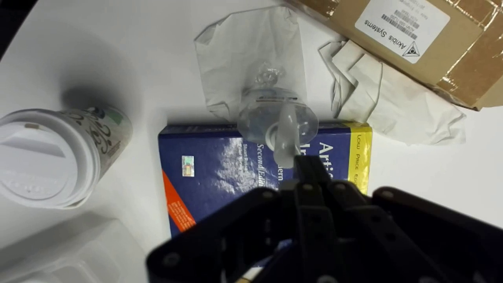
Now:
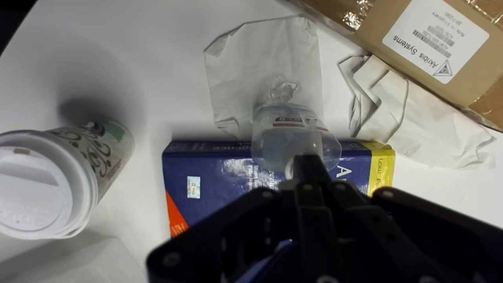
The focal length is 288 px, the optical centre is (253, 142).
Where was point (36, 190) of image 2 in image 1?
[45, 162]
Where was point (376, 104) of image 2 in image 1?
[354, 85]
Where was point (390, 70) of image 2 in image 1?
[365, 53]
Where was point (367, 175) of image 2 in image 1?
[347, 151]
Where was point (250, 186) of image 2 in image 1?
[241, 164]
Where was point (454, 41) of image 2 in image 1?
[419, 24]
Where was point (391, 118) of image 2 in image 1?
[368, 98]
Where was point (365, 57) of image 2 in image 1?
[342, 42]
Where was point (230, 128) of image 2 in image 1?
[220, 112]
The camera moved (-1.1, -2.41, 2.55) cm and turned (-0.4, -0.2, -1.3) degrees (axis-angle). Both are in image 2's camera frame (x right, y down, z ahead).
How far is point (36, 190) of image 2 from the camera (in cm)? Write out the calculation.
In image 1: (45, 162)
Lens distortion: small
With the camera's turn undone = (45, 162) rotated by (0.4, 0.2, 1.3) degrees = (46, 155)
Shift in y = 155 − 190 = -35 px
Pixels from centre = 155 − 142 = 13 px
Depth = (focal length × move down − pixels from centre × move ahead) / shift = (288 × (-2.41) − 13 × 2.55) / (-35) = (-694.08 − 33.15) / (-35) = -727.23 / (-35) = 20.8 cm
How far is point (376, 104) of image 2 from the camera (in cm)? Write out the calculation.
In image 1: (354, 85)
Lens distortion: small
With the camera's turn undone = (354, 85) rotated by (0.4, 0.2, 1.3) degrees = (357, 85)
Shift in x = 357 − 376 = -19 px
Pixels from centre = 357 − 253 = 104 px
Depth = (focal length × move right − pixels from centre × move ahead) / shift = (288 × (-1.1) − 104 × 2.55) / (-19) = (-316.8 − 265.2) / (-19) = -582 / (-19) = 30.6 cm
